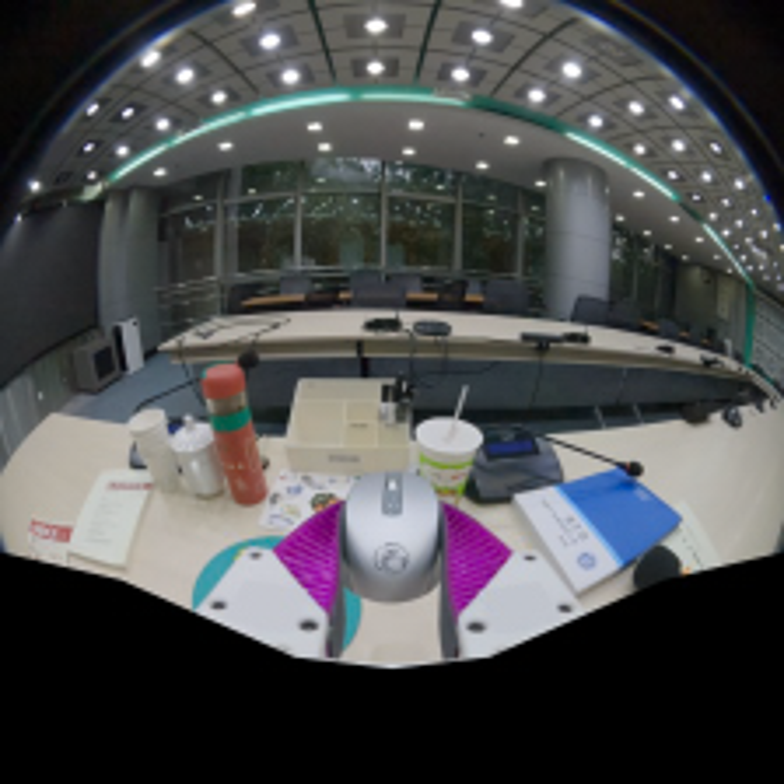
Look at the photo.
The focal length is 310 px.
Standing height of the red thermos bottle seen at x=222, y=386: 22.1 cm
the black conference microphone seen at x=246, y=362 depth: 47.1 cm
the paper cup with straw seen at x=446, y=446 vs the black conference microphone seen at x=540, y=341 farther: The black conference microphone
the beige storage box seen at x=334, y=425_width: 22.1 cm
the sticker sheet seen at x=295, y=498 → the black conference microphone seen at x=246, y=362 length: 24.0 cm
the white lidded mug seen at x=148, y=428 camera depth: 37.4 cm
